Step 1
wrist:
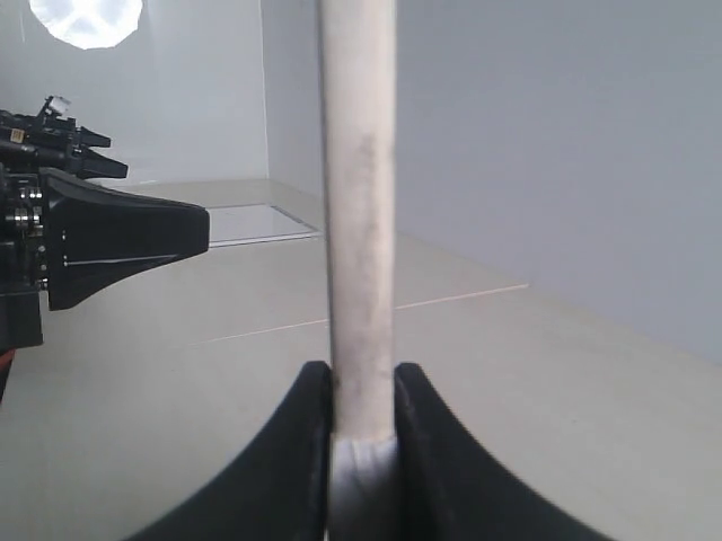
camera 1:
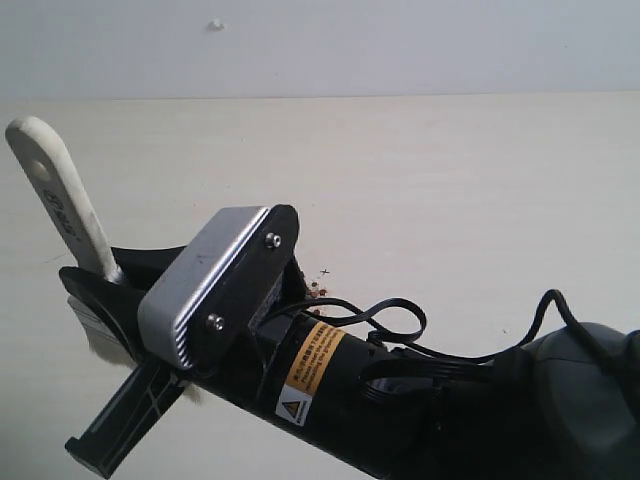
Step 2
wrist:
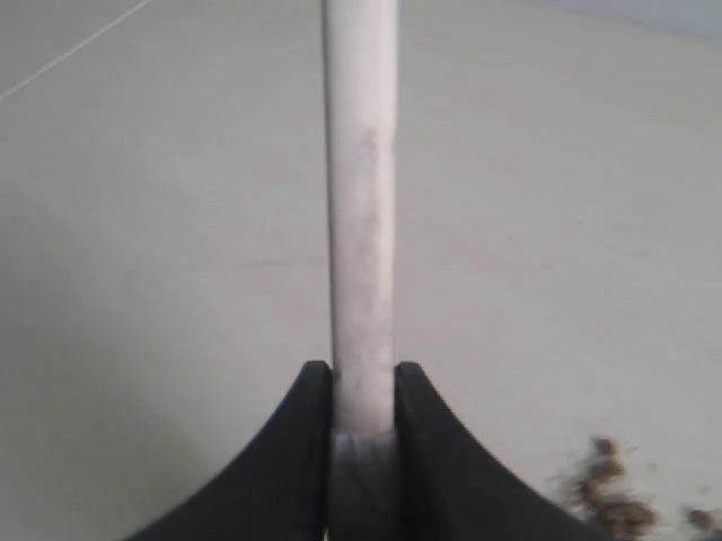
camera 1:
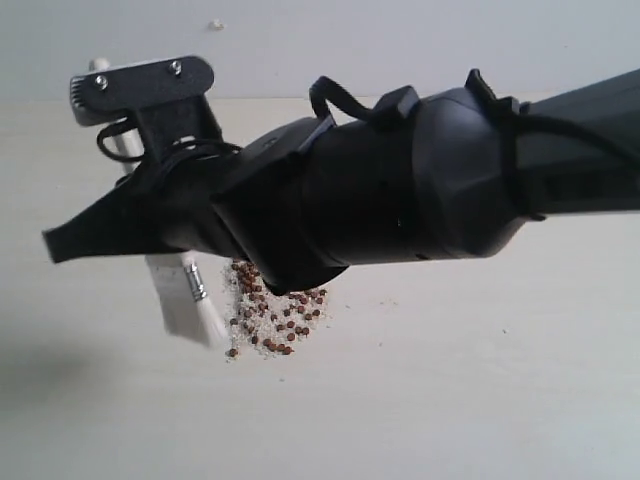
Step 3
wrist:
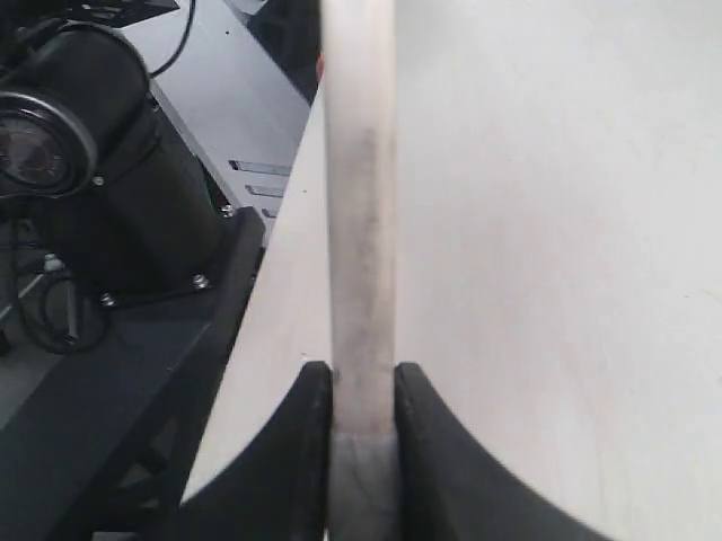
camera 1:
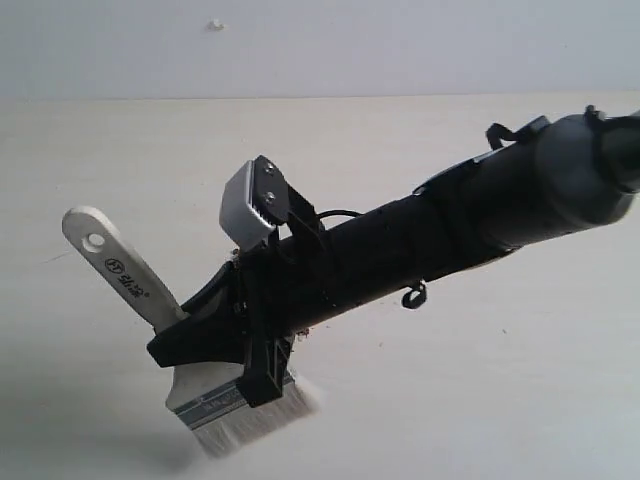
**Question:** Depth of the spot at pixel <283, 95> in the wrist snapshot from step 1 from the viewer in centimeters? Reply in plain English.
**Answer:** The distance between the camera and the spot at pixel <283, 95> in the wrist snapshot from step 1 comes out to 178.3 cm.

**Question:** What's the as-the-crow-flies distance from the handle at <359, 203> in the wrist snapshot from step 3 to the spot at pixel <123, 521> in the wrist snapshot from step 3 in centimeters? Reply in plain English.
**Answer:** The vector from the handle at <359, 203> in the wrist snapshot from step 3 to the spot at pixel <123, 521> in the wrist snapshot from step 3 has a length of 36.5 cm.

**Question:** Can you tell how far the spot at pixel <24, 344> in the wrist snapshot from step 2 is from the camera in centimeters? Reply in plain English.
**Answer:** The estimated depth of the spot at pixel <24, 344> in the wrist snapshot from step 2 from the camera is 35.5 cm.

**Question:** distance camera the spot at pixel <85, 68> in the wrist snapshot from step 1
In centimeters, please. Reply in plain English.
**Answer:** In camera coordinates, the spot at pixel <85, 68> in the wrist snapshot from step 1 has a depth of 166.8 cm.

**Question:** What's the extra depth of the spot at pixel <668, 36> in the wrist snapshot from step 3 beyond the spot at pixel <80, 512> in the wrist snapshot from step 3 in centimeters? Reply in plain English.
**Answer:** Relative to the camera, the spot at pixel <668, 36> in the wrist snapshot from step 3 is deeper than the spot at pixel <80, 512> in the wrist snapshot from step 3 by 11.6 cm.

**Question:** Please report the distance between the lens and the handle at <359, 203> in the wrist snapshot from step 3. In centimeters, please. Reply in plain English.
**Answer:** The distance between the lens and the handle at <359, 203> in the wrist snapshot from step 3 is 8.1 cm.

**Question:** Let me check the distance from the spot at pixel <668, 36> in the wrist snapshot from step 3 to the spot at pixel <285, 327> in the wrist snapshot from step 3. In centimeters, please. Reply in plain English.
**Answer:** Between the spot at pixel <668, 36> in the wrist snapshot from step 3 and the spot at pixel <285, 327> in the wrist snapshot from step 3, the distance is 38.9 cm.

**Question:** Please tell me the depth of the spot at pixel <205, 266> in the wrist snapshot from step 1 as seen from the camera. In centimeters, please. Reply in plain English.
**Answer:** From the lens, the spot at pixel <205, 266> in the wrist snapshot from step 1 is about 97.4 cm away.

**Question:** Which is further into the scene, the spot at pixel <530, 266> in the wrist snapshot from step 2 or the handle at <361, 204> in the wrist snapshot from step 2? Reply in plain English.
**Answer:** Of the two, the spot at pixel <530, 266> in the wrist snapshot from step 2 and the handle at <361, 204> in the wrist snapshot from step 2, the farther is the spot at pixel <530, 266> in the wrist snapshot from step 2.

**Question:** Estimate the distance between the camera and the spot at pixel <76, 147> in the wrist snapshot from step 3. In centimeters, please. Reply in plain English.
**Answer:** The camera sees the spot at pixel <76, 147> in the wrist snapshot from step 3 at a depth of 28.9 cm.

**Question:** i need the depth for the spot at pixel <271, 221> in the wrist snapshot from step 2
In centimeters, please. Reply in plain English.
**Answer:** The spot at pixel <271, 221> in the wrist snapshot from step 2 has a depth from the camera of 38.7 cm.

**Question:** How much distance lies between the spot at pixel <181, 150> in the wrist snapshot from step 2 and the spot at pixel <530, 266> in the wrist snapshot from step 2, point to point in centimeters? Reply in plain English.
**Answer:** Between the spot at pixel <181, 150> in the wrist snapshot from step 2 and the spot at pixel <530, 266> in the wrist snapshot from step 2, the distance is 28.7 cm.

